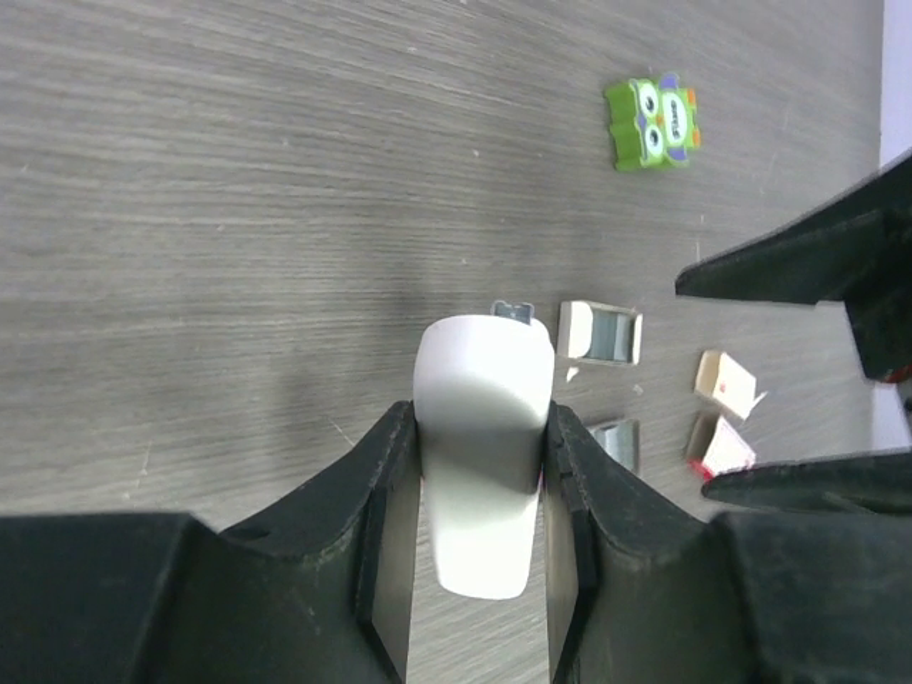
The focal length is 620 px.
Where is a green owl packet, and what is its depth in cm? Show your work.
Pixel: (653, 107)
Opposite edges: (648, 81), (660, 167)
Apparent span = √((660 − 648)² + (167 − 81)²) = 87 px
Actual span ≈ 4.9 cm
Depth = focal length × actual span ÷ apparent span = 620 × 4.9 ÷ 87 = 34.9 cm
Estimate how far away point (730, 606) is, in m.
0.039
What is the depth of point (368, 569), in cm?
9.0
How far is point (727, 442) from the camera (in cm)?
43.2
